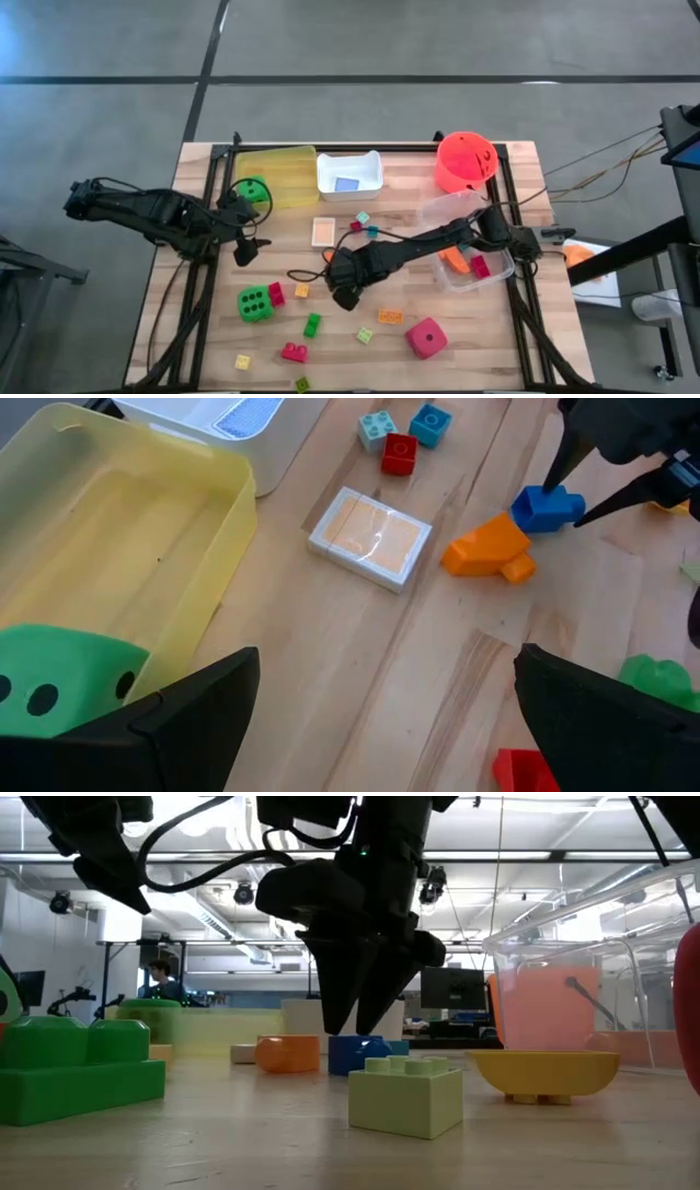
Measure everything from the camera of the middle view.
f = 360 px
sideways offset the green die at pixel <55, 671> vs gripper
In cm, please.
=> Left: 17.6 centimetres.
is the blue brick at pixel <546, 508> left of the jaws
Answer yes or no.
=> No.
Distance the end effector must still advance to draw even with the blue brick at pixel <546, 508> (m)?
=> 0.226 metres.
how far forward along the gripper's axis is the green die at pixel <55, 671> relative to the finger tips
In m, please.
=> 0.072 metres.
